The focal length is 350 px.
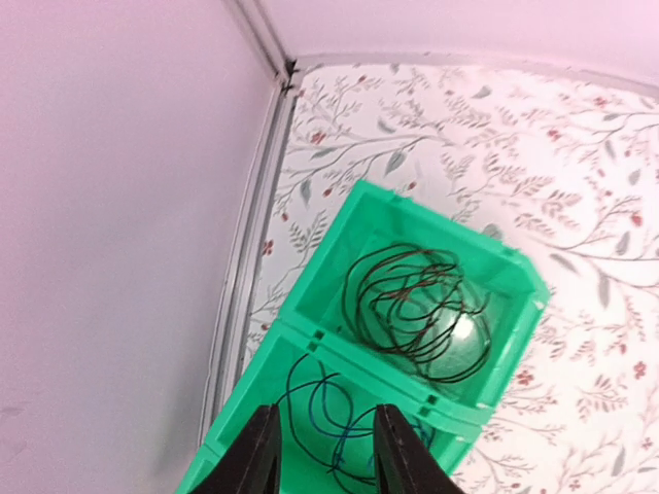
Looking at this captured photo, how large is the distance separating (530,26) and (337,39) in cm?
23.9

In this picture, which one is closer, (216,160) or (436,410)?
(436,410)

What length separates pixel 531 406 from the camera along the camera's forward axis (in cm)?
24.9

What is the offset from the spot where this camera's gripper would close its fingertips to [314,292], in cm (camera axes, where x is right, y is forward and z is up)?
(-0.9, 17.2, 1.3)

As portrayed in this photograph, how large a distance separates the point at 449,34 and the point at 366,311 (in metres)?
0.331

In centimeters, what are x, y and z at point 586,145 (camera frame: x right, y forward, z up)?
(27.9, 29.5, 10.3)

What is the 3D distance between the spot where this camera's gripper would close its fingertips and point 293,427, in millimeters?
234

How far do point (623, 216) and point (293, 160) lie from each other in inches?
14.13

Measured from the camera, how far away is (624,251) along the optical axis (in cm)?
25.9

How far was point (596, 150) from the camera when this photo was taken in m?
0.291

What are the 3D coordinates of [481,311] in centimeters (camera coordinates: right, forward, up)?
(13.3, 27.8, -6.0)

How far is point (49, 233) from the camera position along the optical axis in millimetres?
185

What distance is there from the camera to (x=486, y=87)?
13.46 inches

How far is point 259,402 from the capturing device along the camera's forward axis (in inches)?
10.47

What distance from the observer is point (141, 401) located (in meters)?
0.276

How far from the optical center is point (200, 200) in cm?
34.6

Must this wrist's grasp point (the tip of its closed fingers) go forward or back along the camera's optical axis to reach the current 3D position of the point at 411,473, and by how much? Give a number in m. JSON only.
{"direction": "back", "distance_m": 0.035}

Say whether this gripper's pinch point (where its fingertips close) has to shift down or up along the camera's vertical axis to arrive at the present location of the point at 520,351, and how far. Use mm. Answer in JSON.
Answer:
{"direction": "down", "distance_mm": 32}

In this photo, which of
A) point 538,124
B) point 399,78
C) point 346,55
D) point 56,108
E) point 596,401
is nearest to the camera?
point 56,108

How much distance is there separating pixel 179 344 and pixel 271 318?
0.103m

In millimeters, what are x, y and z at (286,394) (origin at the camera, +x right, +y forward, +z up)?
(-36, 299, -139)

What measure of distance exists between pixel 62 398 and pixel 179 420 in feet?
0.537

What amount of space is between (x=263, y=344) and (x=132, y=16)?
28.0 centimetres

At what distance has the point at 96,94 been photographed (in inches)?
7.98

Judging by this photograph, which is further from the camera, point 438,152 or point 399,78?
point 399,78

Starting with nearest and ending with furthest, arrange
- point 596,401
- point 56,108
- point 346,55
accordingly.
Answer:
1. point 56,108
2. point 596,401
3. point 346,55
